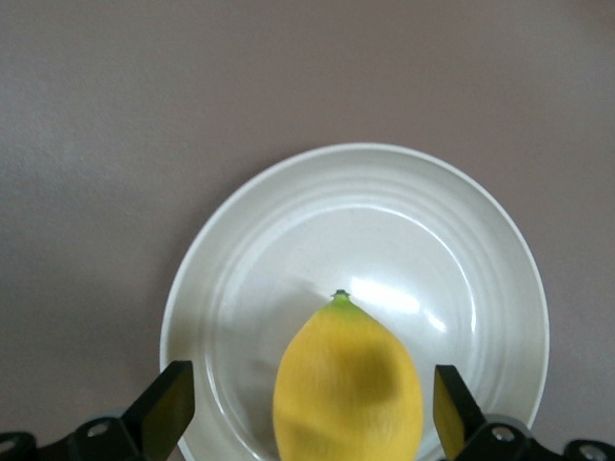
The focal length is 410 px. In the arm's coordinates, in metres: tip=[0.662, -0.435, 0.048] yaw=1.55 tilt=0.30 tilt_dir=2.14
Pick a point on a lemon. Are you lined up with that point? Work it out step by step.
Lemon: pixel (349, 393)
Going straight down, the gripper lands at: (314, 384)
Gap right in the picture: about 0.011 m
Gap up in the picture: about -0.002 m
Picture right, in the arm's axes = (cos(yaw), sin(yaw)) = (cos(1.55), sin(1.55)) = (0.021, 1.000)
Picture up, in the arm's axes = (-sin(yaw), cos(yaw)) = (-1.000, 0.021)
Move = gap right * picture right + gap up * picture up = 0.011 * (0.021, 1.000) + (-0.002) * (-1.000, 0.021) = (0.002, 0.011) m
Target = tip + move = (0.662, -0.435) + (0.002, 0.011) = (0.664, -0.424) m
Length of the move = sqrt(0.002^2 + 0.011^2) = 0.011 m
Lined up (within 0.02 m)? 0.011 < 0.02, so yes
